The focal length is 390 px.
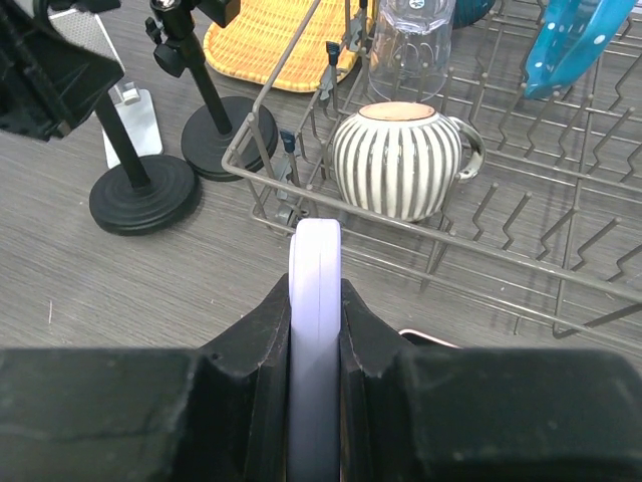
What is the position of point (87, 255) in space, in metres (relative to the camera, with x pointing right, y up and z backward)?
(-0.251, -0.016, -0.416)

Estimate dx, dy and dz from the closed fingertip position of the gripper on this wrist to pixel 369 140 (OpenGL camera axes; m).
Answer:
(0.036, 0.089, -0.130)

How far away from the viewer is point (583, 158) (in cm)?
40.3

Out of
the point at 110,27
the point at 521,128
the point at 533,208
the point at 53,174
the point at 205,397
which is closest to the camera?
the point at 205,397

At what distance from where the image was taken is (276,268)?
39.3 cm

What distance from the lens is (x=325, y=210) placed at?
41.1cm

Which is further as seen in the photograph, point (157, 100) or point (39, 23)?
point (157, 100)

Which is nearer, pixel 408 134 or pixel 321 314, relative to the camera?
pixel 321 314

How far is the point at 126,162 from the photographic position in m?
0.383

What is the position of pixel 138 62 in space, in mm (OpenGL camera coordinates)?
(-246, 238, -522)

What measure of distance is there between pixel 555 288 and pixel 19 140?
2.076 feet

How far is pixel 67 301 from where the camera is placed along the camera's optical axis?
0.397 metres

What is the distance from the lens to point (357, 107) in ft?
1.509

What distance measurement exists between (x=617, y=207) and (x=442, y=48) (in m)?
0.233

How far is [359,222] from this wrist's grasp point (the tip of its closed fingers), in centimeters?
25.9

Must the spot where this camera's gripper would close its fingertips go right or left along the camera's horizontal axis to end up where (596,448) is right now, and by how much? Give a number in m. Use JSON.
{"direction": "right", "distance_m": 0.023}

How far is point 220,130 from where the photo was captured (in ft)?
1.414

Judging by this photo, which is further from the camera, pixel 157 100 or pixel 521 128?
pixel 157 100

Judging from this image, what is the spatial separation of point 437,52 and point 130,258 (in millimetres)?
367

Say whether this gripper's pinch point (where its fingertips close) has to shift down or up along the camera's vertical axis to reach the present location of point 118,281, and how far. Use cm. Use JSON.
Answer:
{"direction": "down", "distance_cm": 2.4}

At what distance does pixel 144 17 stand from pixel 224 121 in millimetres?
276

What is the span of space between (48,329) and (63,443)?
0.446 metres

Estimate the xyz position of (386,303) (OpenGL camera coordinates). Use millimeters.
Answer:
(60, -59, -370)

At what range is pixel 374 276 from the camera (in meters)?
0.382

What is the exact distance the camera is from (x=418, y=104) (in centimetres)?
30.7

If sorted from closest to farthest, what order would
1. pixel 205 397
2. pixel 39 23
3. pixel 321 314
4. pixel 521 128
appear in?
1. pixel 205 397
2. pixel 321 314
3. pixel 39 23
4. pixel 521 128

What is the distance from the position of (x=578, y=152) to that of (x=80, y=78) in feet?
1.529
